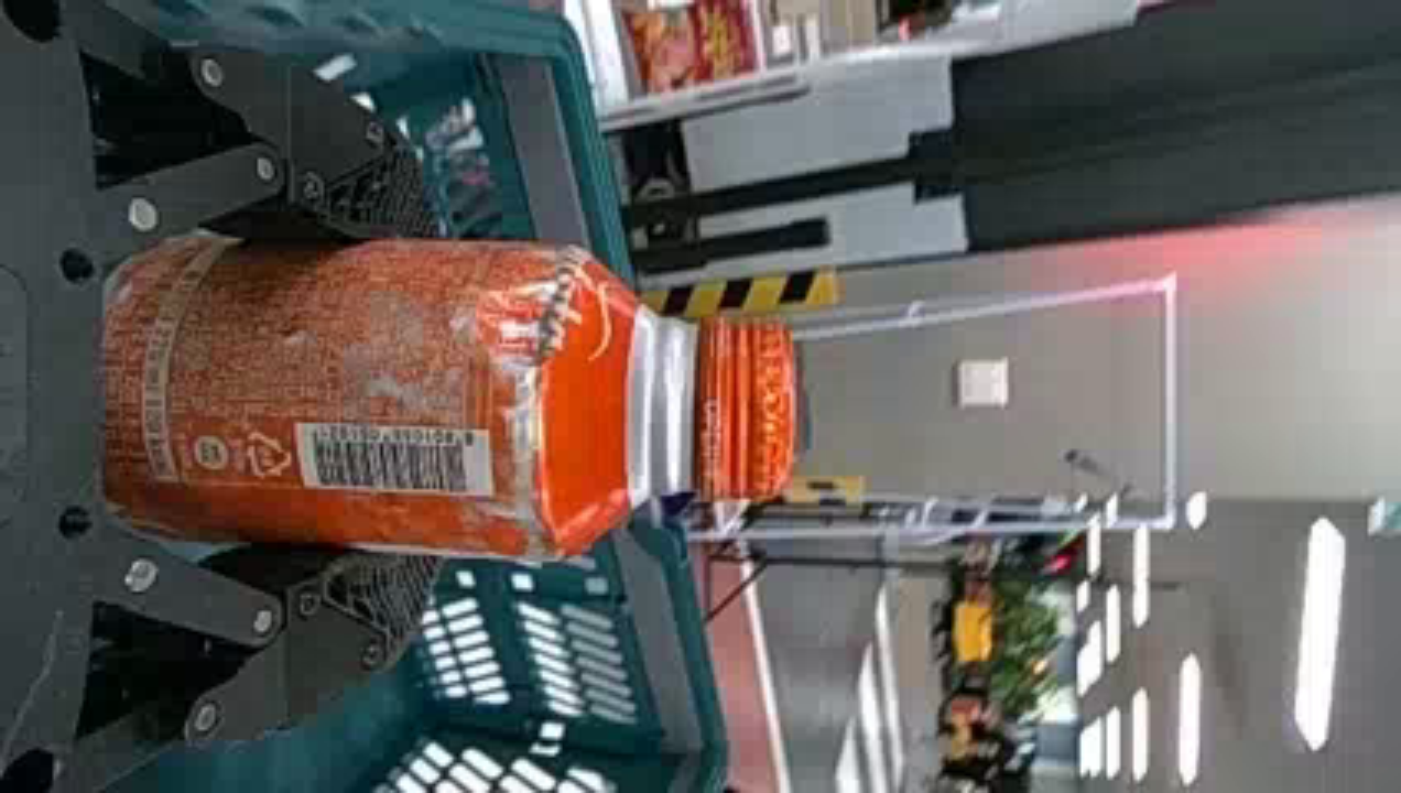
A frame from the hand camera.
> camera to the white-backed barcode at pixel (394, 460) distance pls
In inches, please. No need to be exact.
5 in
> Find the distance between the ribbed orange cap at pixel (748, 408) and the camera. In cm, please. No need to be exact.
14 cm
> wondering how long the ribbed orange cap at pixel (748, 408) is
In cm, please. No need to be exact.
4 cm
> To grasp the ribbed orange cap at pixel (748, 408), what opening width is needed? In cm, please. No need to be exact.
2 cm
